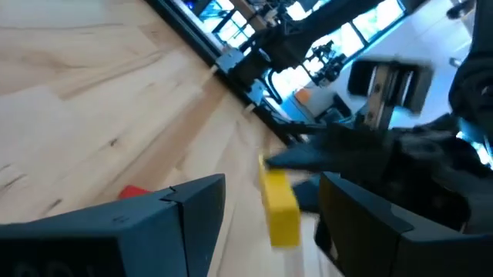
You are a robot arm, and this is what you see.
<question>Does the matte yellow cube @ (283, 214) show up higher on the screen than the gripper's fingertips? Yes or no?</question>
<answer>No.</answer>
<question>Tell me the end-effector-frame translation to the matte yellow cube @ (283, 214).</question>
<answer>Right by 0.010 m, down by 0.035 m, forward by 0.027 m.</answer>
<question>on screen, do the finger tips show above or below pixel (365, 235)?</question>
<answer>Above.</answer>
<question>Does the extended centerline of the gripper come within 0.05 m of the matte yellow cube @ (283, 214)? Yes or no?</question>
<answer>Yes.</answer>
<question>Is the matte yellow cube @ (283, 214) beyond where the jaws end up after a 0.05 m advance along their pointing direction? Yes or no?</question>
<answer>No.</answer>
